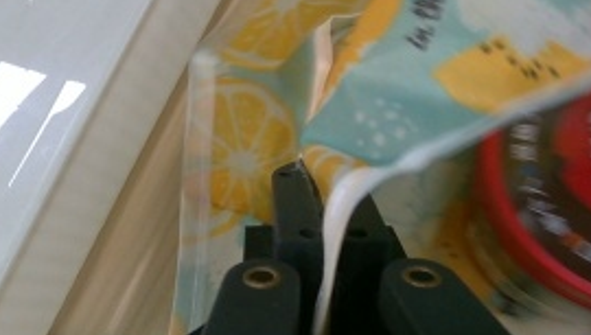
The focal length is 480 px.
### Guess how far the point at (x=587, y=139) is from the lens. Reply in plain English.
The depth of the point at (x=587, y=139) is 10.8 centimetres.

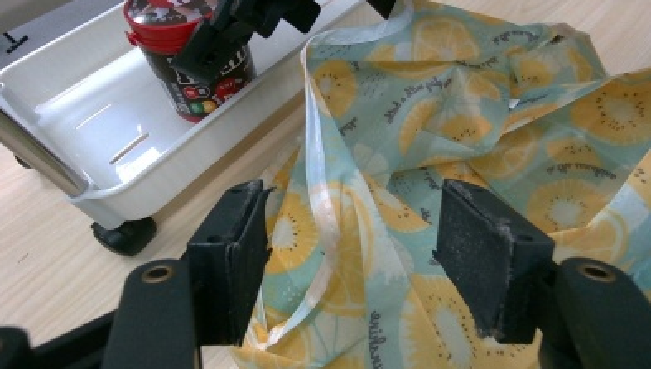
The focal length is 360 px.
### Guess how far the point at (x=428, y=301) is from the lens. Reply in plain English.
The depth of the point at (x=428, y=301) is 11.3 centimetres.

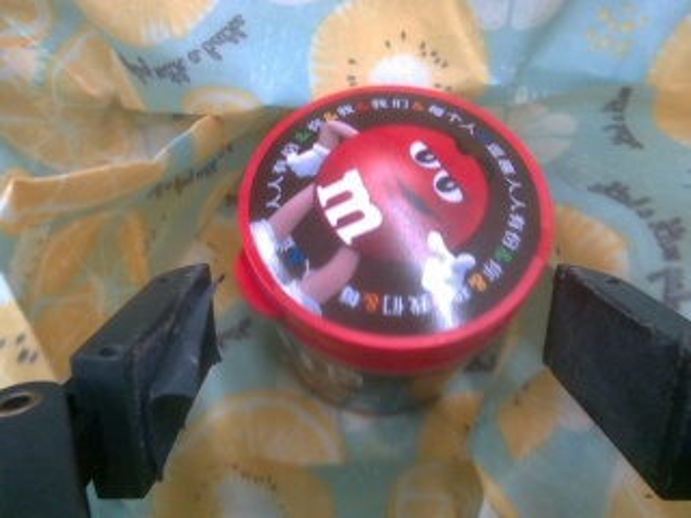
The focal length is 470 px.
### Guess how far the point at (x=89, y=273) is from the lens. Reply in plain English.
The depth of the point at (x=89, y=273) is 12.1 centimetres.

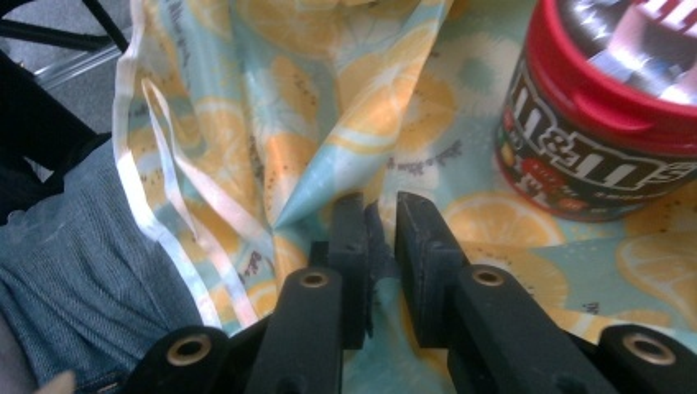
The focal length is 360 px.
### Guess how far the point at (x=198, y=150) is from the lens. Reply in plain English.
The depth of the point at (x=198, y=150) is 14.4 centimetres.

